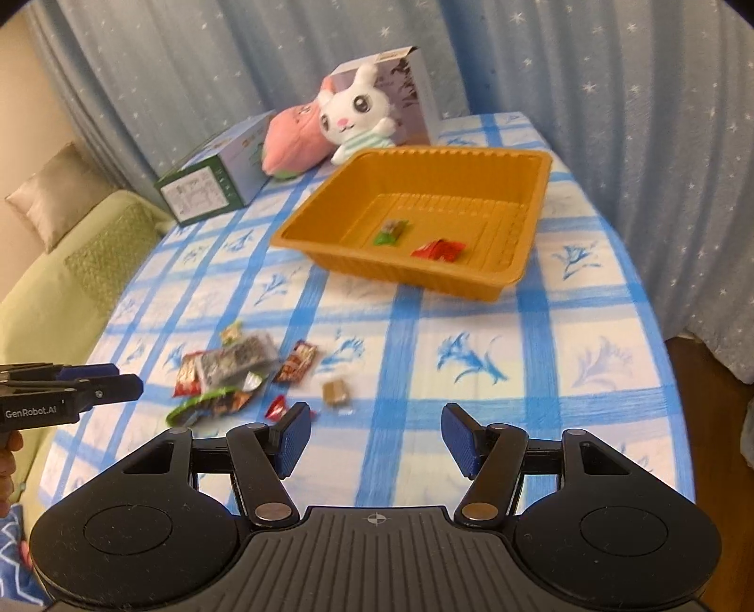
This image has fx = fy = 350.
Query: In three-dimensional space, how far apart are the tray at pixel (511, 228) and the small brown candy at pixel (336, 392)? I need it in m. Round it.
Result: 0.26 m
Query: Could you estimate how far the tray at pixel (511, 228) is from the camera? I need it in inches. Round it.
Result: 14 in
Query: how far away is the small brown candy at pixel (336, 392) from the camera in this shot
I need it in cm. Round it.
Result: 29 cm
